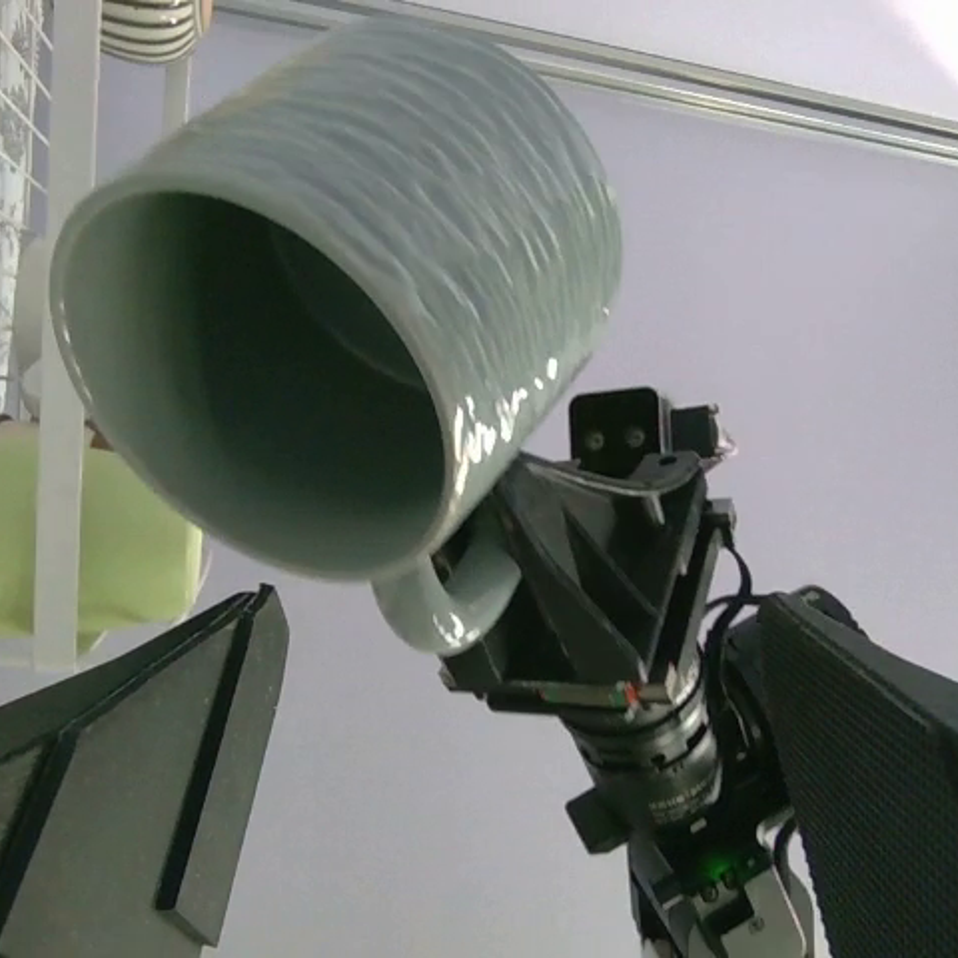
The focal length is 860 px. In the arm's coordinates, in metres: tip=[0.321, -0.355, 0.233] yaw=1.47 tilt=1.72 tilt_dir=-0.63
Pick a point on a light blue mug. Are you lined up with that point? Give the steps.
Light blue mug: pixel (282, 358)
Spot straight below the gripper: left of the image
Gap right in the image ≈ -0.066 m (measured in the arm's xy plane; from this camera angle, the point appears right of the landing spot)
Gap up in the image ≈ -0.059 m
Image right, in the arm's axes = (cos(yaw), sin(yaw)) = (cos(1.47), sin(1.47)) = (0.101, 0.995)
Image up, in the arm's axes = (-sin(yaw), cos(yaw)) = (-0.995, 0.101)
Move = gap right × image right + gap up × image up = -0.066 × (0.101, 0.995) + (-0.059) × (-0.995, 0.101) = (0.052, -0.072) m
Goal = tip + move = (0.321, -0.355) + (0.052, -0.072) = (0.373, -0.427) m
Distance to move = √(0.052² + (-0.072)²) = 0.089 m
Lined up (within 0.02 m)? 0.089 ≥ 0.02, so no
